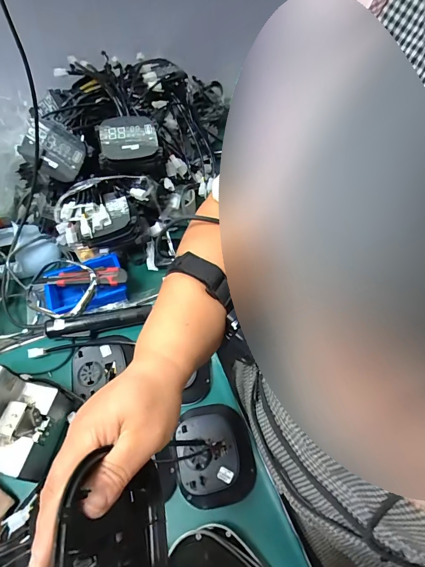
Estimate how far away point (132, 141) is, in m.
0.693
